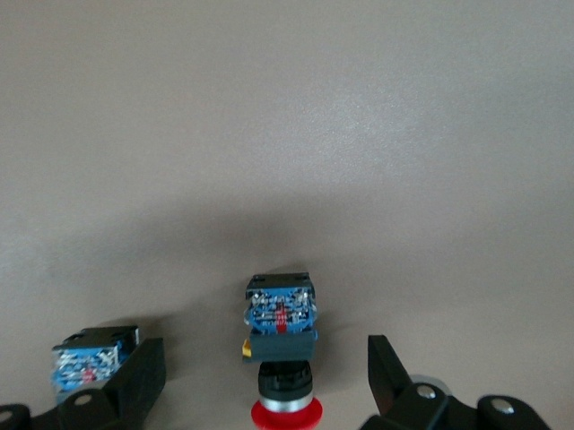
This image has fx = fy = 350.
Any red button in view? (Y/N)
Y
